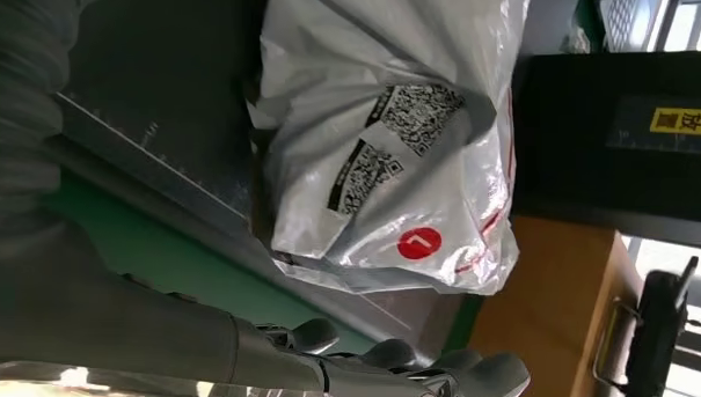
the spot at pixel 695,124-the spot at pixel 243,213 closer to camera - the spot at pixel 243,213
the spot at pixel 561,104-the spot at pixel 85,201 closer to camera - the spot at pixel 85,201
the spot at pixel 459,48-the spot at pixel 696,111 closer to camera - the spot at pixel 459,48
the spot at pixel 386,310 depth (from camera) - 31 centimetres
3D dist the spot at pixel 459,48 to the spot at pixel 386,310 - 18 centimetres
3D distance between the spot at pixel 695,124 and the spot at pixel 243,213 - 30 centimetres
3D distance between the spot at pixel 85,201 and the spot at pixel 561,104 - 33 centimetres
